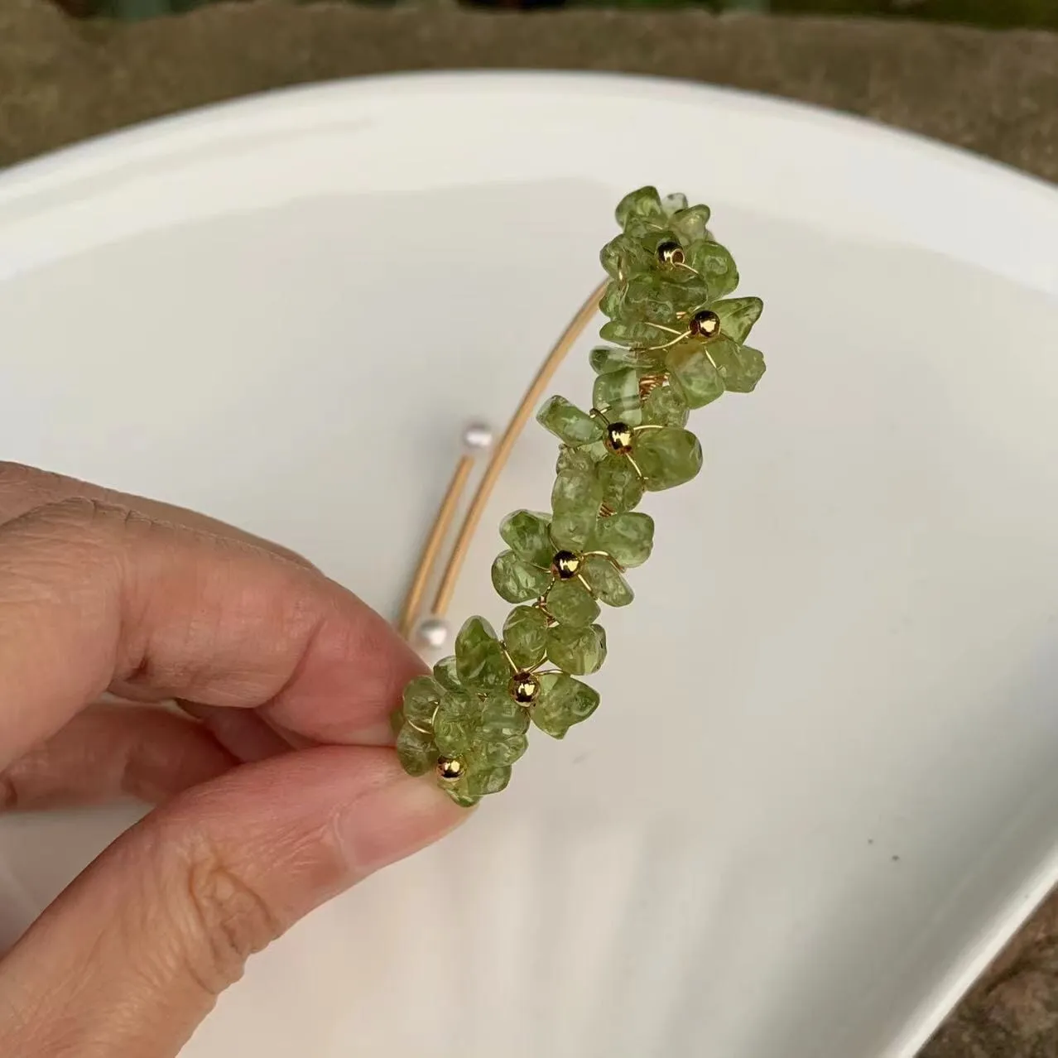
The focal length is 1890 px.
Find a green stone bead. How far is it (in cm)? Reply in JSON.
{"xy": [480, 656], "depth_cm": 18.4}
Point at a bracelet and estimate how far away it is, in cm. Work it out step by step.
Pixel: (589, 501)
Endpoints: (449, 792), (707, 209)
Size in the image = √((707 − 449)² + (792 − 209)²) = 638 px
Physical size ≈ 6.0 cm
Depth = focal length × physical size / size in the image = 1890 × 6.0 / 638 = 17.8 cm
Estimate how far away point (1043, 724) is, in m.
0.210
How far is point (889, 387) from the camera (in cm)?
23.4
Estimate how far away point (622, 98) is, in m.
0.247
